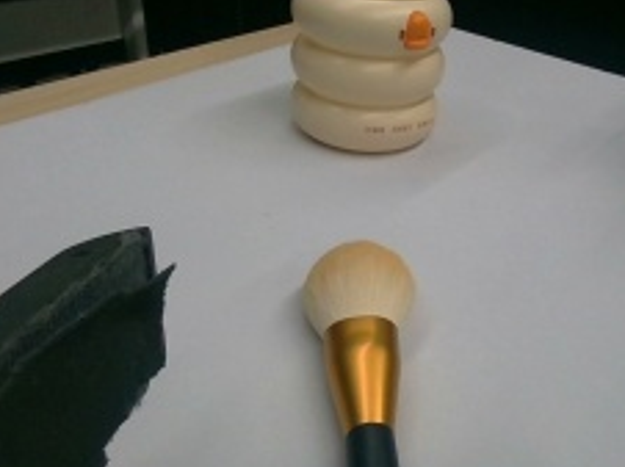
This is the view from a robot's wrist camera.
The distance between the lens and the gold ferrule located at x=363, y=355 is 218 mm.
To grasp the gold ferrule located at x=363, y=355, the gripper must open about 25 mm.
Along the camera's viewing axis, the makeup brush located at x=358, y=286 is 241 mm out.
